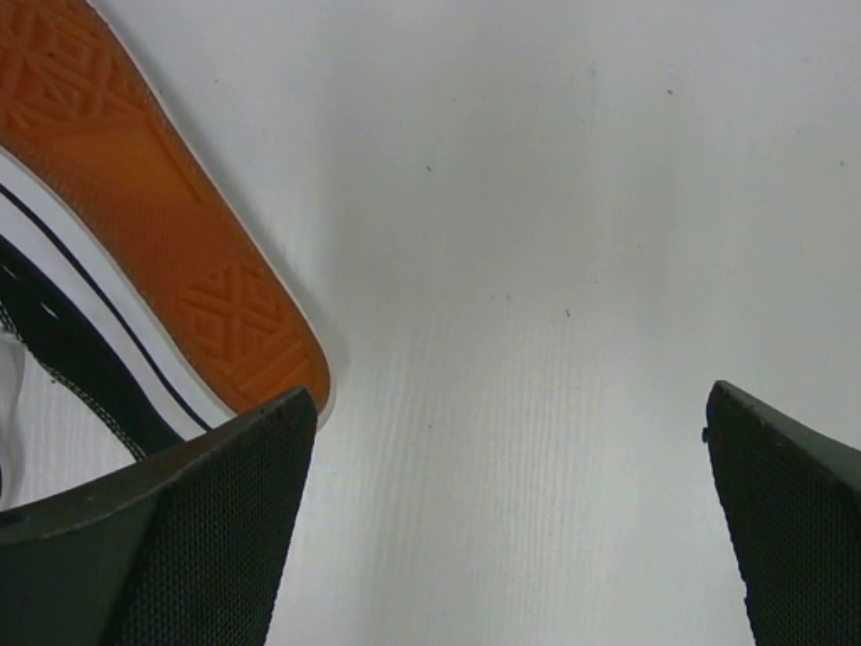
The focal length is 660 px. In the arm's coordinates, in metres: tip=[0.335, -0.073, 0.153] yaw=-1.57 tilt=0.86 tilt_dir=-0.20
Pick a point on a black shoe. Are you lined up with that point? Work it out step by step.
Black shoe: pixel (135, 212)
Spot straight below the gripper: (434, 343)
Gap right in the picture ≈ -0.103 m
Gap up in the picture ≈ 0.050 m
Picture right, in the arm's axes = (cos(yaw), sin(yaw)) = (cos(-1.57), sin(-1.57)) = (0.001, -1.000)
Picture up, in the arm's axes = (-sin(yaw), cos(yaw)) = (1.000, 0.001)
Move = gap right × picture right + gap up × picture up = -0.103 × (0.001, -1.000) + 0.050 × (1.000, 0.001) = (0.050, 0.103) m
New position = tip + move = (0.335, -0.073) + (0.050, 0.103) = (0.385, 0.030) m
Distance to move = √(0.050² + 0.103²) = 0.114 m
Lined up (within 0.02 m)? 0.114 ≥ 0.02, so no
